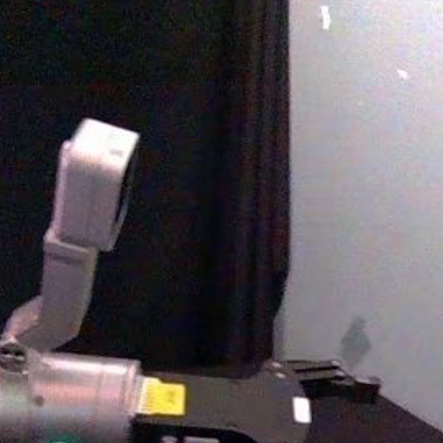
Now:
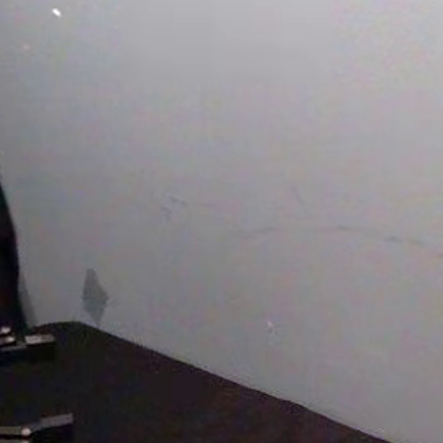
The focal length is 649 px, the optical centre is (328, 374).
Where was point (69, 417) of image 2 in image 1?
out of view
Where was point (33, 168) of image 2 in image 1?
[329, 211]
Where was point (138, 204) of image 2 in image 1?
[436, 263]
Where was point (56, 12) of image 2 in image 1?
[402, 73]
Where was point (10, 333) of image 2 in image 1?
[338, 367]
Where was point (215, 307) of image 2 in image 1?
out of view
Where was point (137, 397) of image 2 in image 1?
out of view
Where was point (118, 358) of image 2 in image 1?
[372, 409]
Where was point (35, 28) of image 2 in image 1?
[374, 85]
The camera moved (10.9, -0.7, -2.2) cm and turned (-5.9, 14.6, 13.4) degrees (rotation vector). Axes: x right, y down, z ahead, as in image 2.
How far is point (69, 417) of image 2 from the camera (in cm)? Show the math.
In image 1: out of view, so can't triangulate
Depth by eye: about 38.6 cm
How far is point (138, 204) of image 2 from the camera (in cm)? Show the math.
In image 1: (436, 263)
Lens distortion: small
With the camera's turn undone = (436, 263) rotated by (5.9, -14.6, -13.4) degrees = (234, 191)
Parallax in x = 234 - 138 = 96 px
Pixels from centre = 234 - 328 = -94 px
Depth = (focal length * move right - pixels from centre * move ahead) / parallax = (649 * 10.9 - (-94) * (-2.2)) / 96 = (7074.1 - 206.8) / 96 = 6867.3 / 96 = 71.5 cm
